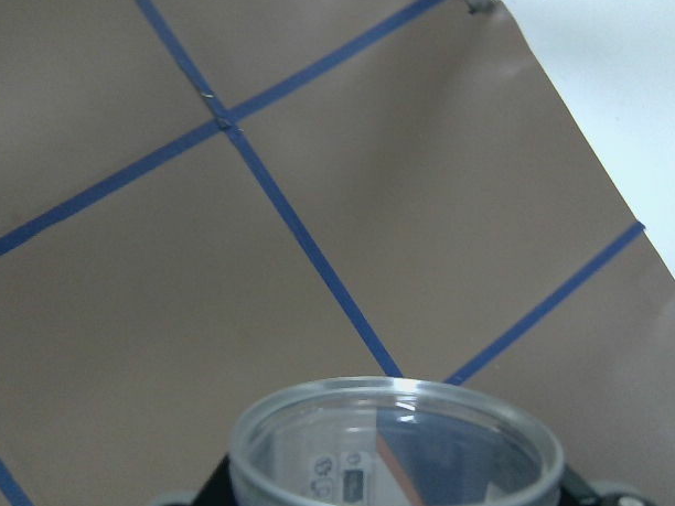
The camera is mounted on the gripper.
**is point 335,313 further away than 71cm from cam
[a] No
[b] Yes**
[a]

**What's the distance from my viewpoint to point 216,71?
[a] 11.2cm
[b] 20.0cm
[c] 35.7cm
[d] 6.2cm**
[c]

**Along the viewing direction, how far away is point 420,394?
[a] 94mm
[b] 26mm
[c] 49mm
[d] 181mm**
[d]

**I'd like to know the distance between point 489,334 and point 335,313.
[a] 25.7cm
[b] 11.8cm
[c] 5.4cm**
[b]

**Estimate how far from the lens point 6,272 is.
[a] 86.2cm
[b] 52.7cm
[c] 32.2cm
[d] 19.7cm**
[c]

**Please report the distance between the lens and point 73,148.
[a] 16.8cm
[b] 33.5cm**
[b]

